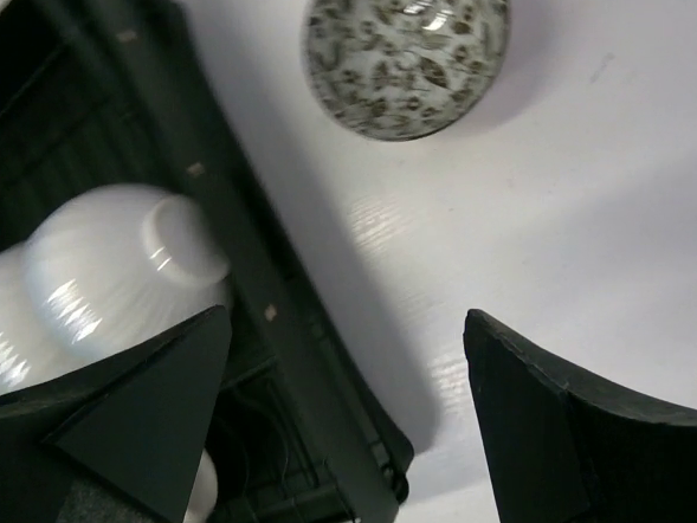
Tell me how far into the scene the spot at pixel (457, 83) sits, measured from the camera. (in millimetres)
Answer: About 290 mm from the camera.
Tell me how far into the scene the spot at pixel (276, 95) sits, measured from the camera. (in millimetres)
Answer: About 351 mm from the camera.
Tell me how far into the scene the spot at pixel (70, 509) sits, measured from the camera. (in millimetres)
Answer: About 72 mm from the camera.
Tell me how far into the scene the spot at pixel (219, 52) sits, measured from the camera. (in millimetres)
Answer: About 363 mm from the camera.
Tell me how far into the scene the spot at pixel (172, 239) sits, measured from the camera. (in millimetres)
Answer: About 247 mm from the camera.
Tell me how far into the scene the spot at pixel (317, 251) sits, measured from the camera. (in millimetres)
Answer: About 353 mm from the camera.
